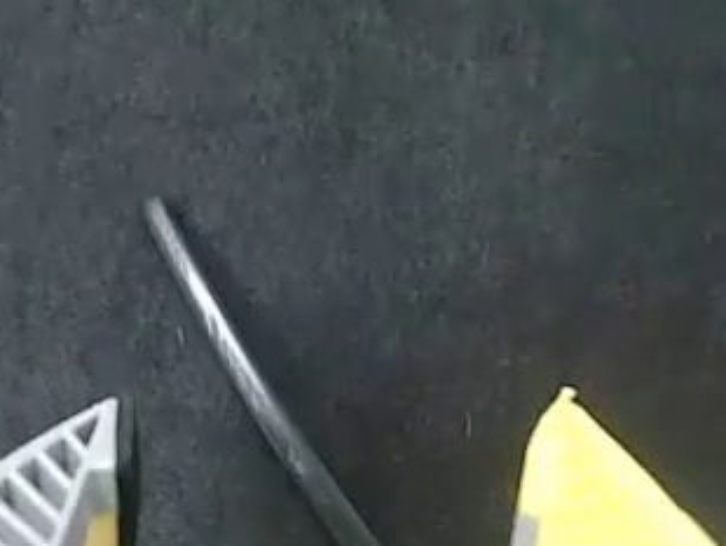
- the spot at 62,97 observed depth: 16.7 centimeters.
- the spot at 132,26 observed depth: 17.0 centimeters.
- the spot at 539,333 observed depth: 17.0 centimeters.
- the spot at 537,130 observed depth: 17.5 centimeters.
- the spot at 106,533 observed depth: 11.4 centimeters.
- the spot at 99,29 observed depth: 16.9 centimeters.
